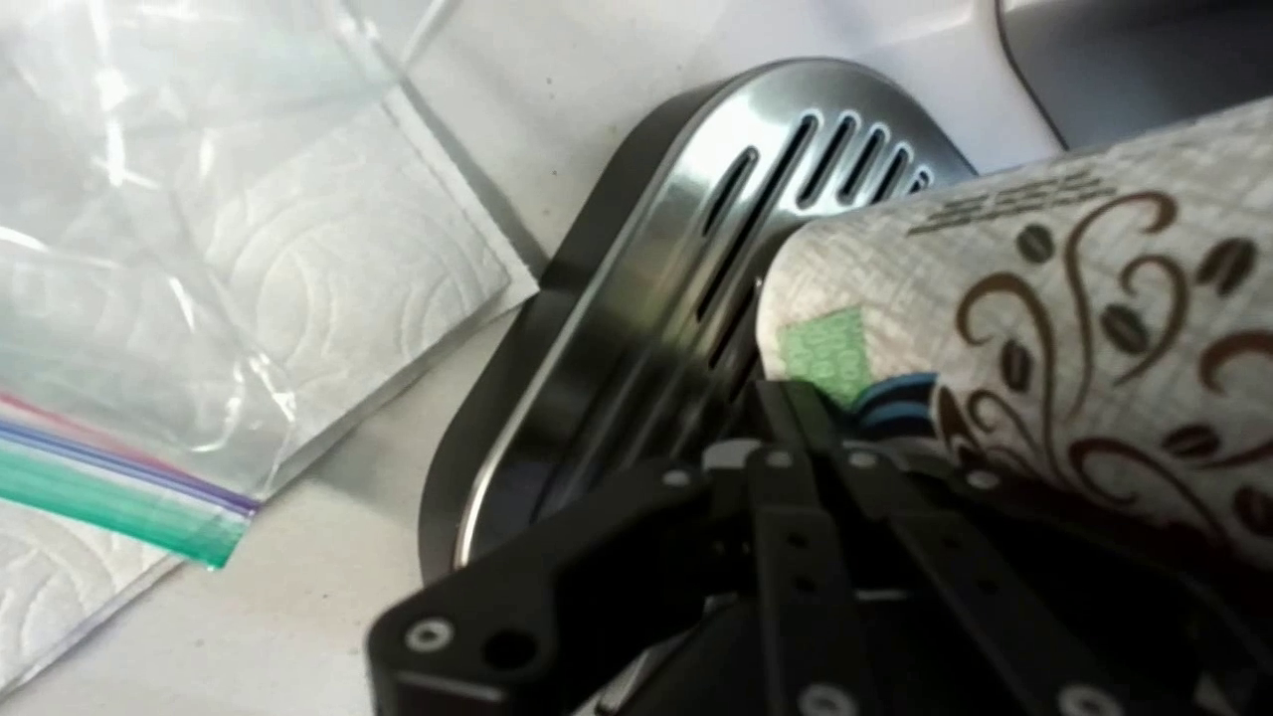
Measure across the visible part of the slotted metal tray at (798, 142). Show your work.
Real span ≈ 17.1 cm
Edges: (421, 548), (877, 75)
Span in pixels = √((877 − 421)² + (548 − 75)²) = 657 px
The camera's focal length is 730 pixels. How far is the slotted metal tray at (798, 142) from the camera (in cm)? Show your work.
Distance from the camera = focal length × real span ÷ span in pixels = 730 × 17.1 ÷ 657 = 19.0 cm
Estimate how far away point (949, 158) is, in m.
0.213
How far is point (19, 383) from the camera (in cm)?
13.8
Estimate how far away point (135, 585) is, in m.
0.160
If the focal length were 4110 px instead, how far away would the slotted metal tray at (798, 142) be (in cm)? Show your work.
Distance from the camera = focal length × real span ÷ span in pixels = 4110 × 17.1 ÷ 657 = 107.0 cm
